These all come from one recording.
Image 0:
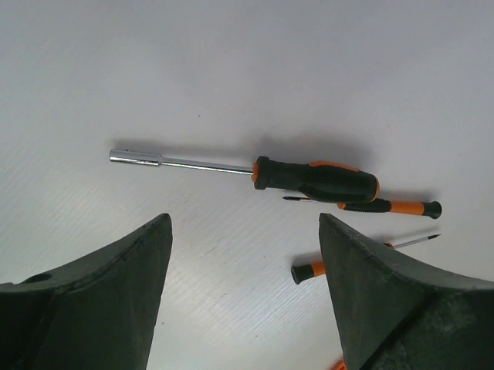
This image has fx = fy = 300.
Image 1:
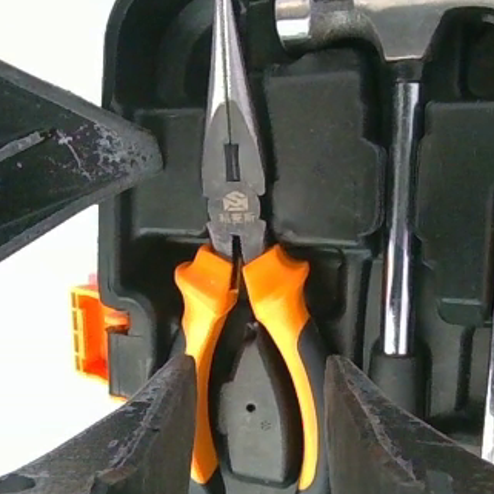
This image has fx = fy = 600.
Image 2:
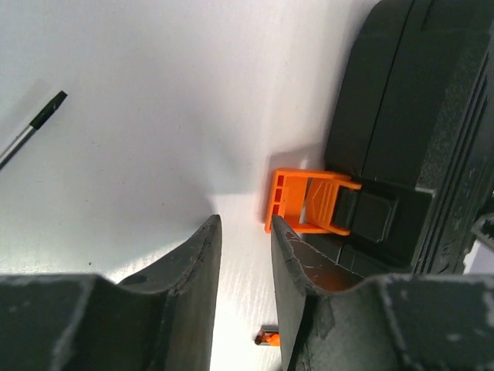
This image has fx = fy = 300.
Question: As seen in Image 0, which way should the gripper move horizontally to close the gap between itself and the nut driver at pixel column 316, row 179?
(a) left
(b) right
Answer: b

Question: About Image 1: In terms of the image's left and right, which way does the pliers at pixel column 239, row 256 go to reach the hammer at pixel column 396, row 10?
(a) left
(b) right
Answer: b

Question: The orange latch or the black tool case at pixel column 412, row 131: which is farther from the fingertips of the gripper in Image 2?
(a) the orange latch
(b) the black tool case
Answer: b

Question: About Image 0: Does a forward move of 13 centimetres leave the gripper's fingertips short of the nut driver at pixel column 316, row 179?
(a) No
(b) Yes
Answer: a

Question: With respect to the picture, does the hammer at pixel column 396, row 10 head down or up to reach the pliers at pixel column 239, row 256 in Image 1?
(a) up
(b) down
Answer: b

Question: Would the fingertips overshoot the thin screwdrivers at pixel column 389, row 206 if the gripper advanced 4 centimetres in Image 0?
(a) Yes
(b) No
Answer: b

